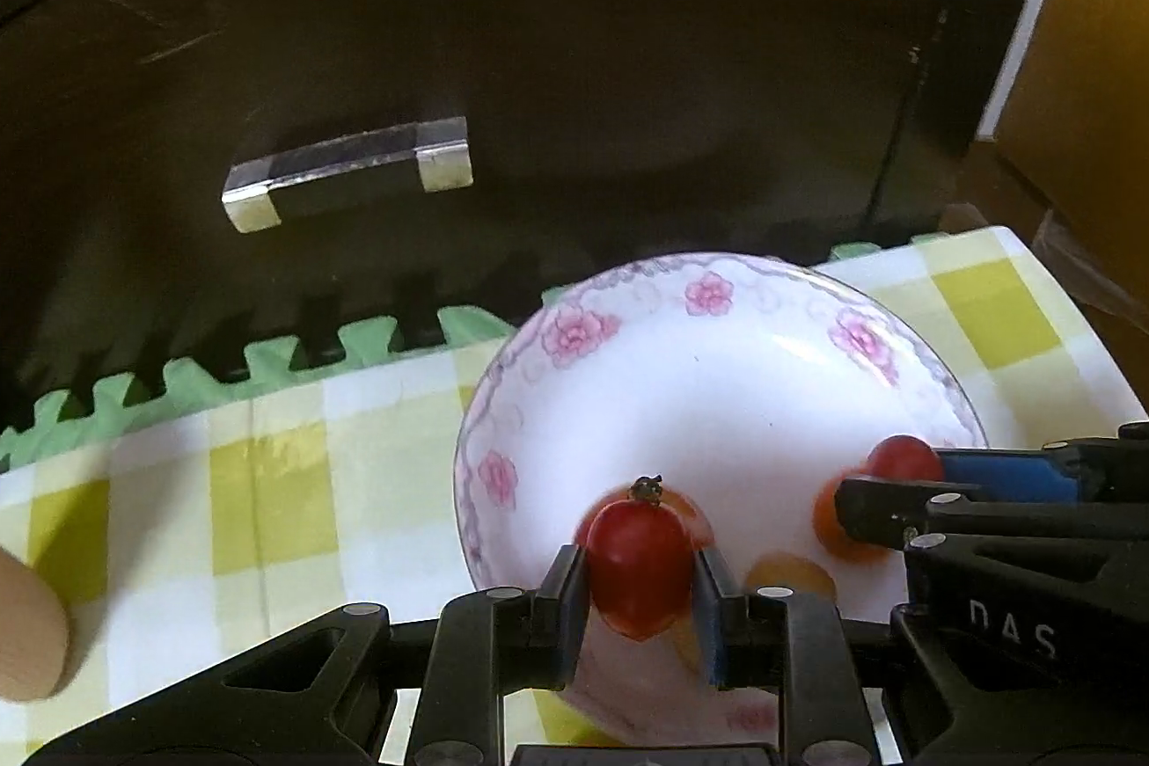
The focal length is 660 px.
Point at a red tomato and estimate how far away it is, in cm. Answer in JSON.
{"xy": [636, 546], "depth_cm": 14.3}
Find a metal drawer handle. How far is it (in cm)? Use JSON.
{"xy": [357, 169], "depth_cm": 19.7}
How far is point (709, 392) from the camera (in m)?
0.254
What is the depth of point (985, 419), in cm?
26.4
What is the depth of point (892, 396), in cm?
24.4
